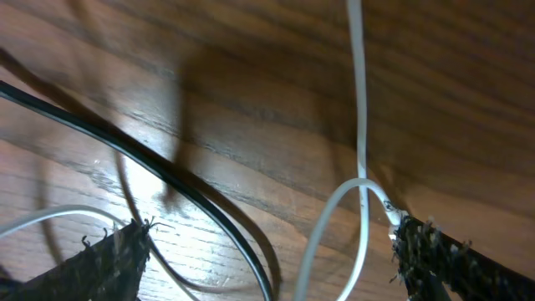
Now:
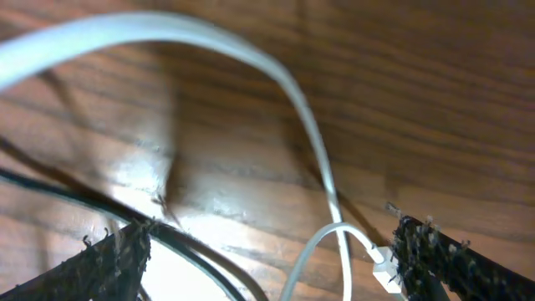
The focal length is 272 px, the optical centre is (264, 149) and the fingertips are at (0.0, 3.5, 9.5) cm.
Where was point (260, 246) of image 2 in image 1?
[274, 198]
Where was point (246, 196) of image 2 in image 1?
[265, 143]
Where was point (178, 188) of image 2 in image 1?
[192, 127]
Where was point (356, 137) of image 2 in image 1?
[393, 91]
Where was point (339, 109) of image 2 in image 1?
[380, 57]
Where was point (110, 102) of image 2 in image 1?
[128, 18]
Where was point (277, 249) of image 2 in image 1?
[291, 203]
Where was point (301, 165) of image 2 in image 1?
[328, 116]
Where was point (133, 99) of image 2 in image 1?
[154, 17]
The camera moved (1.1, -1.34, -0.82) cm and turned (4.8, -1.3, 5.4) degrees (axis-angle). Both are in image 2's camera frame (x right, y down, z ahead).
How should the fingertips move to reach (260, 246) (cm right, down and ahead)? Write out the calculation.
Match in image 1: (274, 198)
Lens distortion: small
Corrected for the turn = (274, 198) rotated by (-4.8, 1.3, -5.4) degrees = (286, 221)
Shift in x = 286 − 260 = 26 px
Pixels from centre = 286 − 264 = 22 px
Depth = (focal length × move right − pixels from centre × move ahead) ÷ shift = (272 × 1.1 − 22 × (-0.82)) ÷ 26 = (299.2 − (-18.04)) ÷ 26 = 317.24 ÷ 26 = 12.2 cm
Right of the camera = (x − centre x) × depth ÷ focal length = (260 − 264) × 12.2 ÷ 272 = -0.2 cm
Down from the camera = (y − centre y) × depth ÷ focal length = (246 − 149) × 12.2 ÷ 272 = 4.4 cm
From the fingertips = (right, down, depth) − fingertips = (-0.2, 4.4, 12.2) − (0.0, 3.5, 9.5) = (-0.2, 0.9, 2.7) cm
Would the fingertips close on that exact spot? no
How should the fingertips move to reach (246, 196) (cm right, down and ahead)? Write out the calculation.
Match in image 1: (265, 143)
Lens distortion: small
Corrected for the turn = (265, 143) rotated by (-4.8, 1.3, -5.4) degrees = (272, 165)
Shift in y = 165 − 196 = -31 px
Pixels from centre = 165 − 149 = 16 px
Depth = (focal length × move down − pixels from centre × move ahead) ÷ shift = (272 × (-1.34) − 16 × (-0.82)) ÷ (-31) = (-364.48 − (-13.12)) ÷ (-31) = -351.36 ÷ (-31) = 11.3 cm
Right of the camera = (x − centre x) × depth ÷ focal length = (246 − 264) × 11.3 ÷ 272 = -0.7 cm
Down from the camera = (y − centre y) × depth ÷ focal length = (196 − 149) × 11.3 ÷ 272 = 2.0 cm
From the fingertips = (right, down, depth) − fingertips = (-0.7, 2.0, 11.3) − (0.0, 3.5, 9.5) = (-0.7, -1.5, 1.8) cm
Would the fingertips close on that exact spot? no
